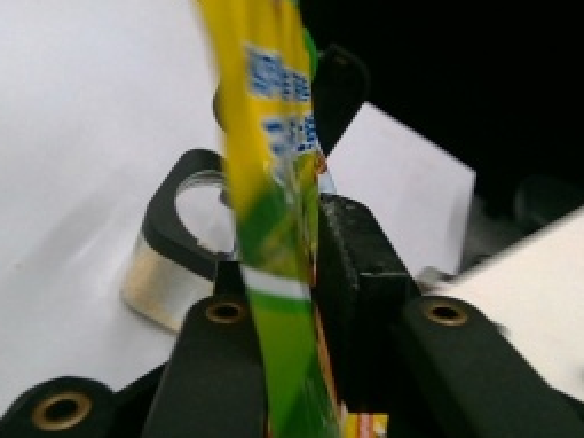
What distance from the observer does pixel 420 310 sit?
7.7cm

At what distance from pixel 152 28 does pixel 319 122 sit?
0.918 ft

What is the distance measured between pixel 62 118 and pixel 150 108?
7.2 cm

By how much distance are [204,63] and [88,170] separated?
18.6cm

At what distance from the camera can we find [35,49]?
39.1 centimetres

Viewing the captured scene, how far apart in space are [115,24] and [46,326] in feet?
1.007

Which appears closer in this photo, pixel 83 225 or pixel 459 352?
pixel 459 352

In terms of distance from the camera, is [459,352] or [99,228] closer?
[459,352]

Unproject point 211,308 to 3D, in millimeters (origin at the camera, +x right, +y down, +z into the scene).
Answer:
(-13, 14, 78)

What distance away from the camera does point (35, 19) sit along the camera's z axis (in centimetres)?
41.1

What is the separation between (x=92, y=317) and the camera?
28.1cm

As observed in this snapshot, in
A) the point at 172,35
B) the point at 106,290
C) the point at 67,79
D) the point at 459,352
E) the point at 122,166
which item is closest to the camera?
the point at 459,352

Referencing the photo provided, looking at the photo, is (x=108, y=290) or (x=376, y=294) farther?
(x=108, y=290)

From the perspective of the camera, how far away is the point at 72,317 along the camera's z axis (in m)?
0.275

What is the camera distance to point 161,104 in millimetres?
414

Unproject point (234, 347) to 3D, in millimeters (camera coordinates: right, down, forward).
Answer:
(-8, 18, 68)

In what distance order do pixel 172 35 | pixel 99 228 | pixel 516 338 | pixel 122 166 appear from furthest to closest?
pixel 172 35, pixel 122 166, pixel 99 228, pixel 516 338

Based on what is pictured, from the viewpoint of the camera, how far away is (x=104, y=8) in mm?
460

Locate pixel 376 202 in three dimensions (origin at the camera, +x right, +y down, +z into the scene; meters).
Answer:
(0.076, -0.014, 0.457)

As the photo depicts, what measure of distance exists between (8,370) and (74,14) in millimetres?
329

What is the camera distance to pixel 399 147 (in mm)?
524

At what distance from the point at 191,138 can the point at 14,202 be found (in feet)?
0.490

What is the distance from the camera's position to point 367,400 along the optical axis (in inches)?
3.31
